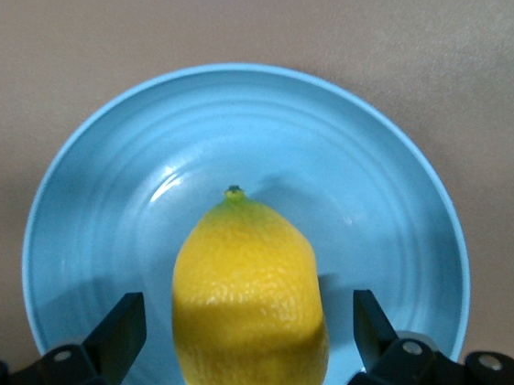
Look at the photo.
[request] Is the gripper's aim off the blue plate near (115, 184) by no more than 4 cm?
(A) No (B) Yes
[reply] (A) No
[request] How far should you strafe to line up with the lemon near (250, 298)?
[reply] 0.3 cm right.
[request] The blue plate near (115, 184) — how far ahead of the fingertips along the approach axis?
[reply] 1.1 cm.
